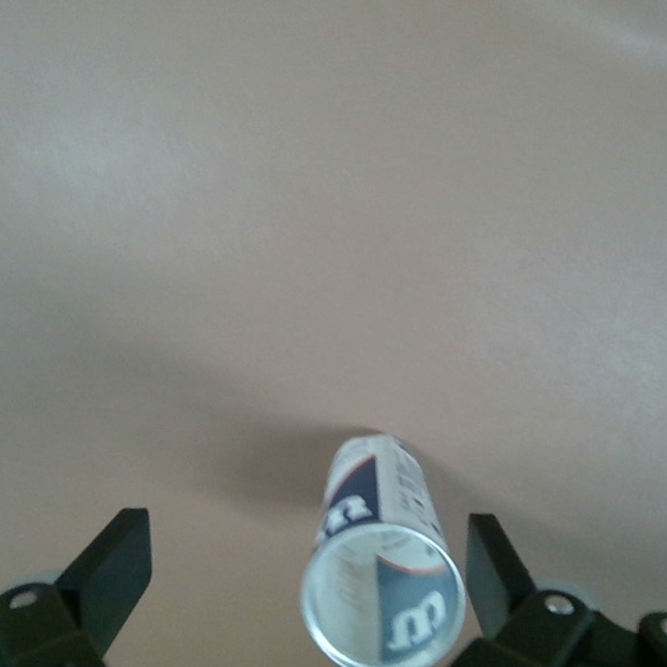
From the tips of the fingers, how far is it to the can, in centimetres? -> 15.5 centimeters
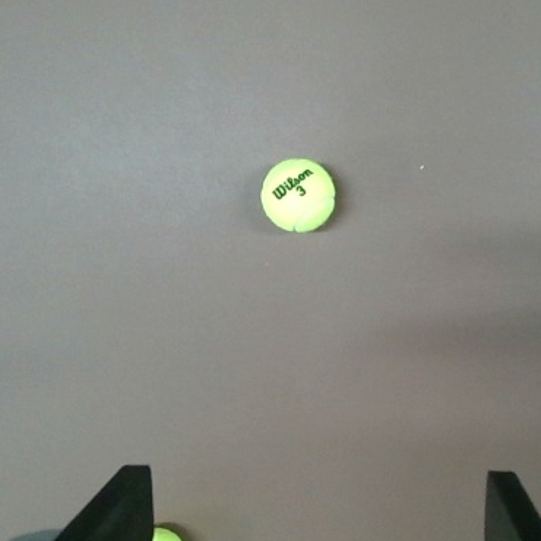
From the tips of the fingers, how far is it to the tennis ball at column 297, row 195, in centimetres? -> 37.3 centimeters
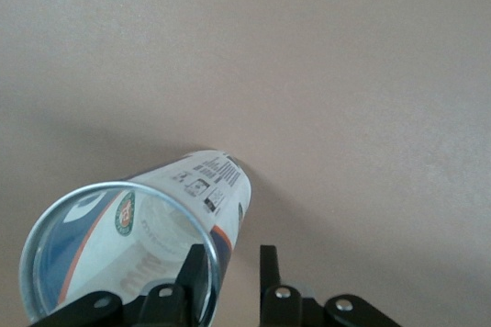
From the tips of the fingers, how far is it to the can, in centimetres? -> 7.0 centimeters
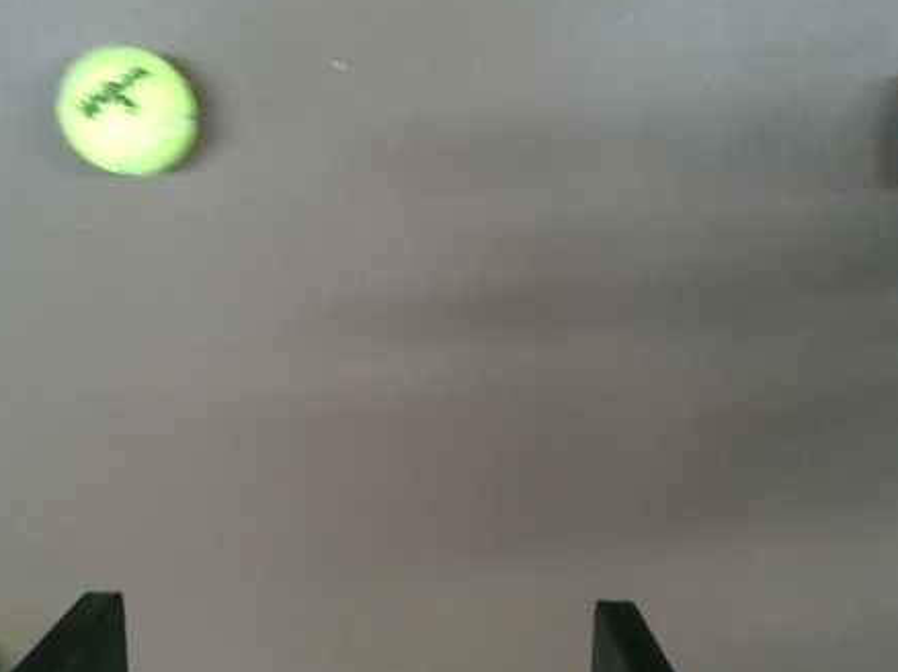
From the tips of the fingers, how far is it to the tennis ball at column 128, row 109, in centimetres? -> 33.5 centimeters
